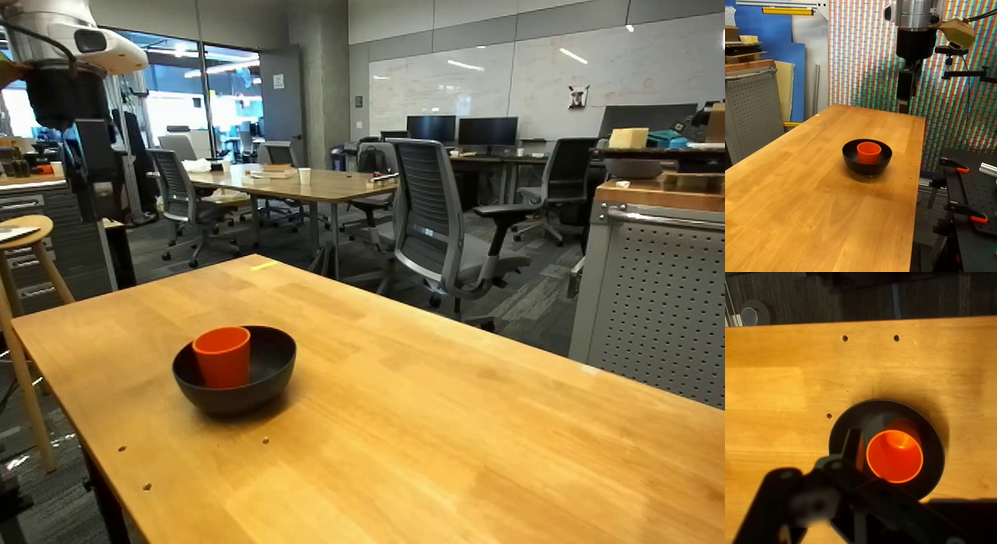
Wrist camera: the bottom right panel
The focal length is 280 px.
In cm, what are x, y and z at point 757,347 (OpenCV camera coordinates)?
(-17.6, -10.5, 49.7)

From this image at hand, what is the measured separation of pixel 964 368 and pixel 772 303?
1.191 m

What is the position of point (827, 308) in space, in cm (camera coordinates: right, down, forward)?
(-15.0, -45.3, 128.3)

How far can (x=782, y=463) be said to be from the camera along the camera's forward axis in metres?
0.562

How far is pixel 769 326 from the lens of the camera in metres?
0.477

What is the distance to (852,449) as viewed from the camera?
0.133 meters

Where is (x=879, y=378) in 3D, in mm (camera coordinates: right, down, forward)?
(30, -48, 446)

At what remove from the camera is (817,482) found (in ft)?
0.372

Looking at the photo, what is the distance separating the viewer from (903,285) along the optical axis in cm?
116.0

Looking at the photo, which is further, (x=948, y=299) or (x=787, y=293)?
(x=787, y=293)

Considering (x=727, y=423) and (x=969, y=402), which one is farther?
(x=727, y=423)

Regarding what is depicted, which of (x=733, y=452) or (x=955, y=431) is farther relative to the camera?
(x=733, y=452)

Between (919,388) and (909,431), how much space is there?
0.257 feet

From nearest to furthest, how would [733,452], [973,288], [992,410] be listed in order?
[992,410] → [733,452] → [973,288]

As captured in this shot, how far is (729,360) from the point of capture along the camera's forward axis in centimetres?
52.4

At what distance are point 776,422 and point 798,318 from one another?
3.043 feet

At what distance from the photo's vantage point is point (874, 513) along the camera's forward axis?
0.280 feet

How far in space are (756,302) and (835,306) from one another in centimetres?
36.7

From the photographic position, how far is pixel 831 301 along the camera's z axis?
1267 mm

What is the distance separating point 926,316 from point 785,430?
87.7 centimetres

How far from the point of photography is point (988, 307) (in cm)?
108.5

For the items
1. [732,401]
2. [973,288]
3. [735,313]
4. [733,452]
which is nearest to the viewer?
[732,401]
